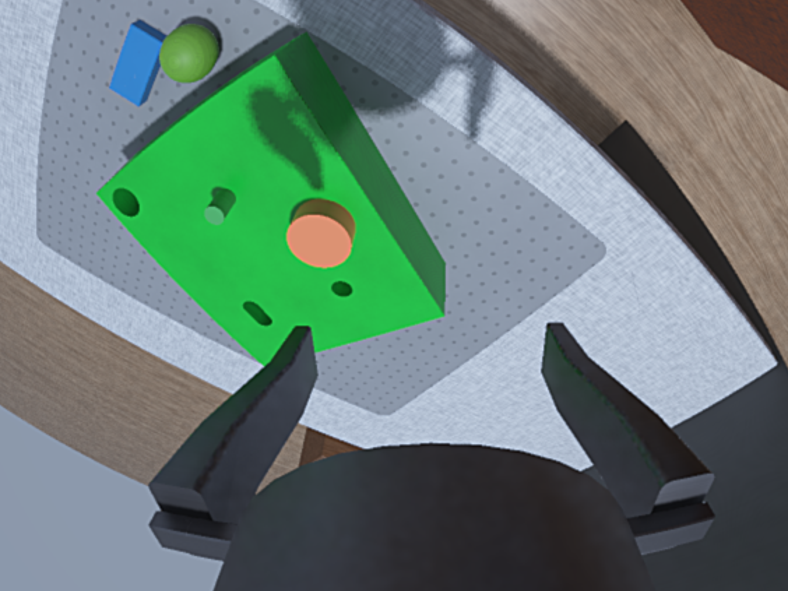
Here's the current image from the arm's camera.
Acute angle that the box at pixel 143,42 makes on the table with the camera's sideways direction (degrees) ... 54
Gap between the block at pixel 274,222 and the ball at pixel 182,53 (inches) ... 0.5
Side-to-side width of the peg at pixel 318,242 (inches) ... 1.6
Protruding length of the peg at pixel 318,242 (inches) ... 0.7
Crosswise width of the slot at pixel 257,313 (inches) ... 0.6
